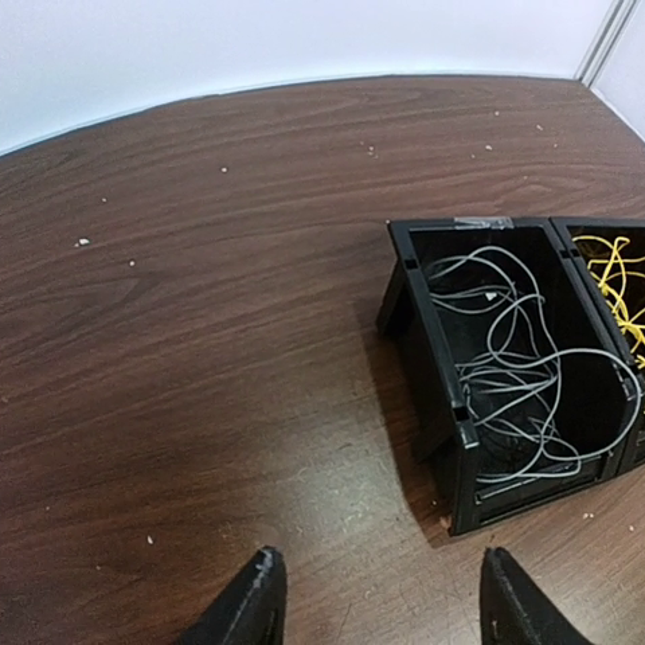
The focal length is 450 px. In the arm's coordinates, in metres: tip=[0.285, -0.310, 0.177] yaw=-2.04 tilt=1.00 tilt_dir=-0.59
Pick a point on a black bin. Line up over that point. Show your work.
Black bin: pixel (437, 339)
Where the gripper would land: (327, 581)
Offset right in the picture ≈ 0.043 m
Offset up in the picture ≈ 0.116 m
Picture right, in the arm's axes = (cos(yaw), sin(yaw)) = (cos(-2.04), sin(-2.04)) = (-0.452, -0.892)
Picture up, in the arm's axes = (-sin(yaw), cos(yaw)) = (0.892, -0.452)
Move = offset right * picture right + offset up * picture up = 0.043 * (-0.452, -0.892) + 0.116 * (0.892, -0.452) = (0.084, -0.091) m
New position = tip + move = (0.285, -0.310) + (0.084, -0.091) = (0.369, -0.401) m
Length of the move = sqrt(0.084^2 + (-0.091)^2) = 0.124 m
Lined up before moving (within 0.02 m)? 0.124 >= 0.02, so no
